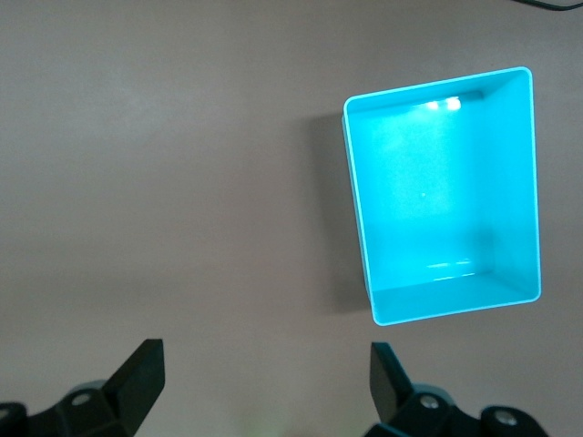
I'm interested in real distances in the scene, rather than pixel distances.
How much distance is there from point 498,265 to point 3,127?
833 millimetres

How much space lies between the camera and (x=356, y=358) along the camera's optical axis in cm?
62.5

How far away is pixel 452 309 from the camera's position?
0.506 meters

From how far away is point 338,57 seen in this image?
1.756ft

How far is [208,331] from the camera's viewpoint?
2.027 ft

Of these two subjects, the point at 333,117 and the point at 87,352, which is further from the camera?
the point at 87,352

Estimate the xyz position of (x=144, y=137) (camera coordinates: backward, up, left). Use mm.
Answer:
(-558, 132, 237)

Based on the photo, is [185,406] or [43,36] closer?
[43,36]

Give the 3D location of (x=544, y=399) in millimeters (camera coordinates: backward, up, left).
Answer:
(-638, -328, -458)

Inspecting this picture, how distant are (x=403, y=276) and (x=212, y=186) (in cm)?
35.1

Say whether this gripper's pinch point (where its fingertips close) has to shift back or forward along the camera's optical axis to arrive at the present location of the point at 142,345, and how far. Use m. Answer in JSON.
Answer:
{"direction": "back", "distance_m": 0.022}

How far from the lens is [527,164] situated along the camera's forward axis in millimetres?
483

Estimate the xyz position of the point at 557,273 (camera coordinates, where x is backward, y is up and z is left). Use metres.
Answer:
(-0.596, -0.092, -0.449)

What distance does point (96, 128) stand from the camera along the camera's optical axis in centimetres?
55.6

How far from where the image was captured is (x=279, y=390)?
0.637 meters

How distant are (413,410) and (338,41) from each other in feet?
1.774

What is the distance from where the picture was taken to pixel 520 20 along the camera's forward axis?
0.524m

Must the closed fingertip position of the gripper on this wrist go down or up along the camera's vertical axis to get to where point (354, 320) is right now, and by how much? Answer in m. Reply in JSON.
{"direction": "down", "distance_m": 0.114}

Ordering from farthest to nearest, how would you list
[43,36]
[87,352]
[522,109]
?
[87,352], [43,36], [522,109]

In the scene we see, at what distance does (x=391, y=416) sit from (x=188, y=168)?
51.6cm

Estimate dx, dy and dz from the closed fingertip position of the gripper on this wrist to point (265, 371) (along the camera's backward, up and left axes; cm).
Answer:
(-46.7, -21.4, 4.0)

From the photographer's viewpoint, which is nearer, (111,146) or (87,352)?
(111,146)

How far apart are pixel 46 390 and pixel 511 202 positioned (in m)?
0.864

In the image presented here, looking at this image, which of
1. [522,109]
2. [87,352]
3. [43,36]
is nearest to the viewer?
[522,109]

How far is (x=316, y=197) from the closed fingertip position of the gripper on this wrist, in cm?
42.4

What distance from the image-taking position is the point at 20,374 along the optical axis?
63.4cm

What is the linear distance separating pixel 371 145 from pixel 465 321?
0.350 meters
